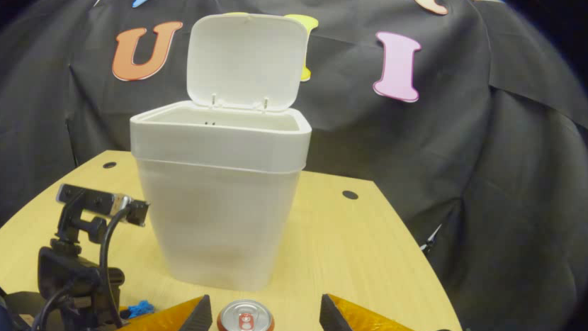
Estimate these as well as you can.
The pop can located at (245, 327) and the worktop located at (352, 258) are 321 millimeters apart.
From the viewpoint of this photo, the garbage bin located at (222, 215) is 240 millimeters away.
In the real scene, the blue paper located at (141, 309) and the garbage bin located at (222, 215) are separated by 225 millimeters, point to point.
